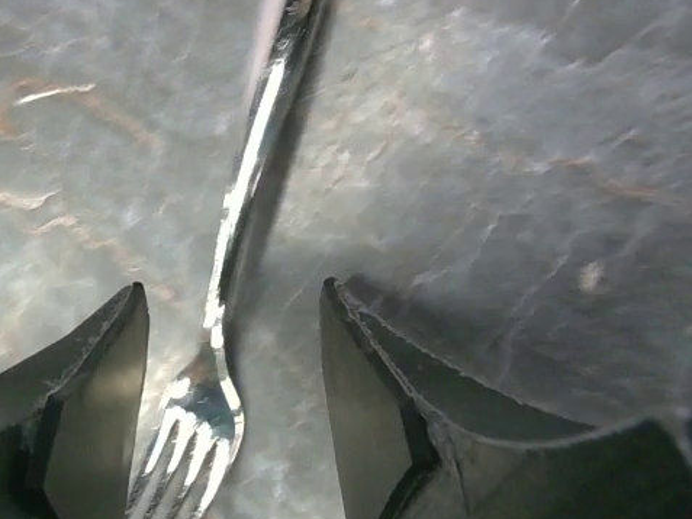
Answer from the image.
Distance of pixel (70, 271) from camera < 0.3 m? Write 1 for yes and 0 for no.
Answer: 1
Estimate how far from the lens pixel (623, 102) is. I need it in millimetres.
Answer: About 124 mm
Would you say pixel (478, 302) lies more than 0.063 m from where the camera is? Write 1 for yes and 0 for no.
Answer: 1
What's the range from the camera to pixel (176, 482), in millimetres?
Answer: About 186 mm
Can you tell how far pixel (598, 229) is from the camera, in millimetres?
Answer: About 129 mm
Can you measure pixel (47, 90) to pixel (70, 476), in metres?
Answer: About 0.145 m
